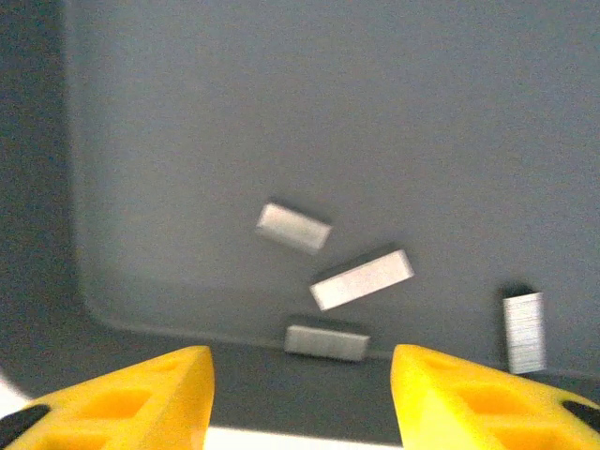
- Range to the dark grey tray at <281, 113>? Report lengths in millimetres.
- 133 mm
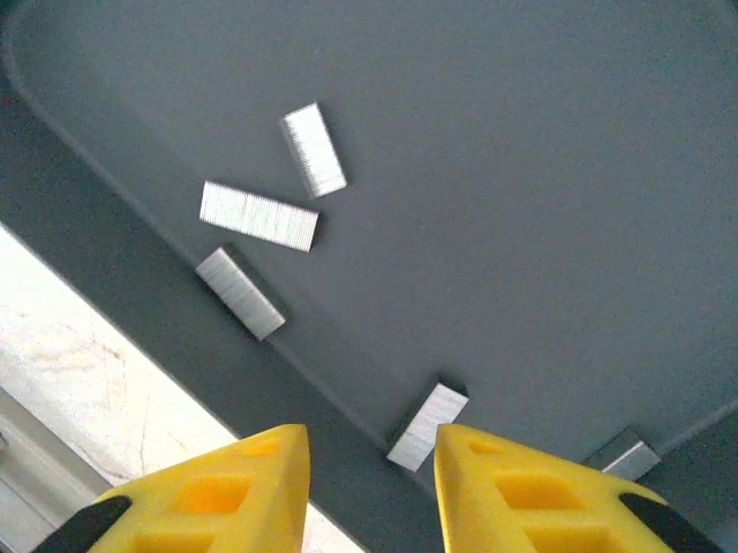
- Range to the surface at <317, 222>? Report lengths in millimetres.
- 144 mm
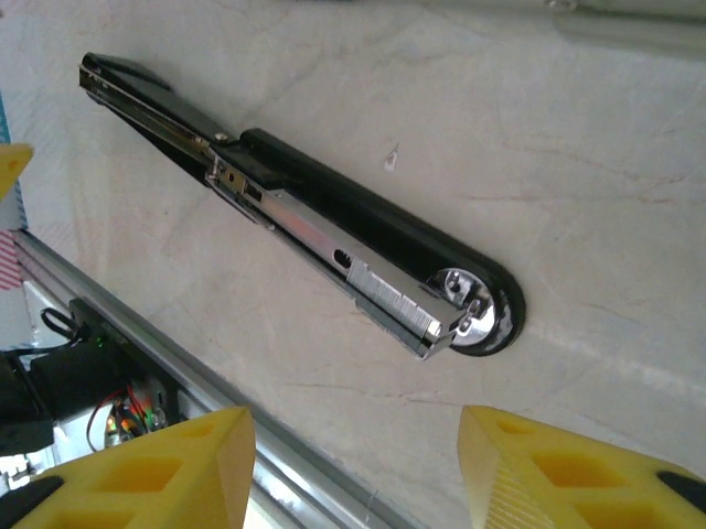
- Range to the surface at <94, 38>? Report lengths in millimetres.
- 300 mm
